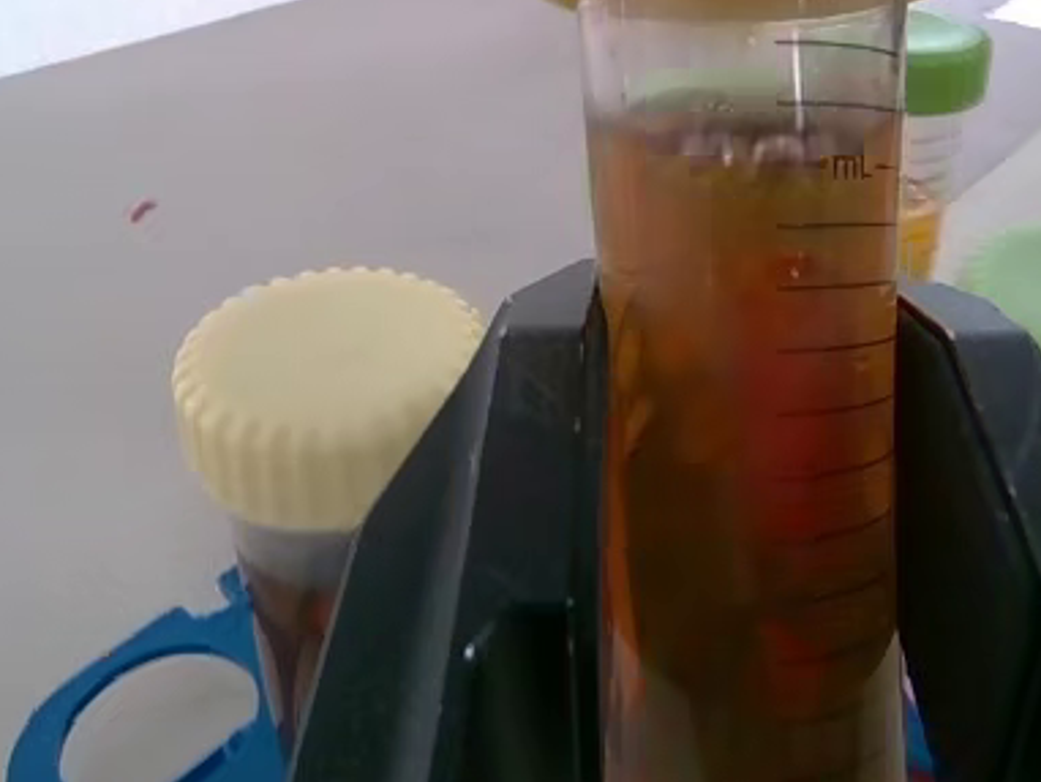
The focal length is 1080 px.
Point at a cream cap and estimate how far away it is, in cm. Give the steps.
Position in the image: (314, 377)
Edges: (223, 504), (383, 270)
Size in the image = sqrt((383 - 223)**2 + (504 - 270)**2) = 283 px
Real size ~ 3.4 cm
Depth = focal length * real size / size in the image = 1080 * 3.4 / 283 = 13.0 cm
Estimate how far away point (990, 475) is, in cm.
6.9
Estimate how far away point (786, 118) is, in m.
0.080
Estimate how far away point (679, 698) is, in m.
0.090
